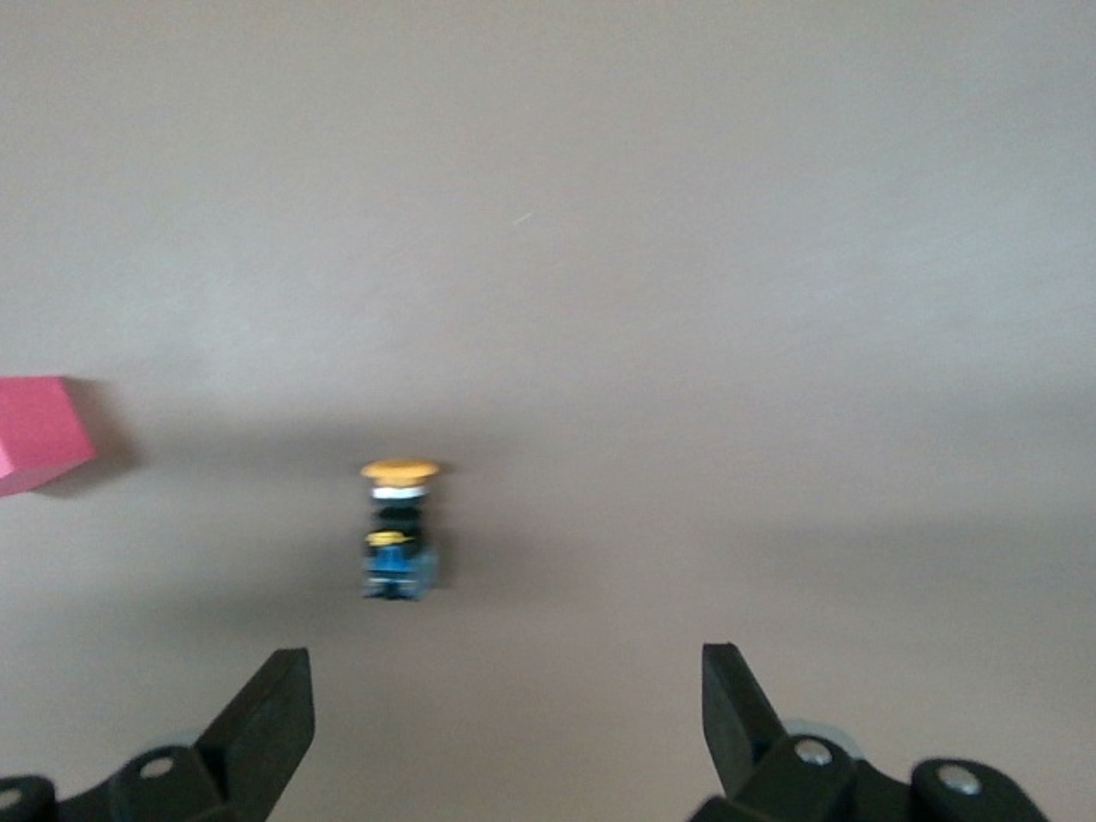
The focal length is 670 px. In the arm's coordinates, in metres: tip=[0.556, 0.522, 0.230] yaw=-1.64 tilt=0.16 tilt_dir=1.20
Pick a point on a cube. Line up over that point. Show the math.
Cube: at (43, 437)
Spot straight below the gripper: (589, 489)
Error right in the picture ≈ -0.316 m
Error up in the picture ≈ 0.034 m
Picture right, in the arm's axes = (cos(yaw), sin(yaw)) = (cos(-1.64), sin(-1.64)) = (-0.069, -0.998)
Picture up, in the arm's axes = (-sin(yaw), cos(yaw)) = (0.998, -0.069)
Move = error right × picture right + error up × picture up = -0.316 × (-0.069, -0.998) + 0.034 × (0.998, -0.069) = (0.056, 0.313) m
New position = tip + move = (0.556, 0.522) + (0.056, 0.313) = (0.612, 0.835) m
Distance to move = √(0.056² + 0.313²) = 0.318 m
Lined up before moving (within 0.02 m)? 0.318 ≥ 0.02, so no
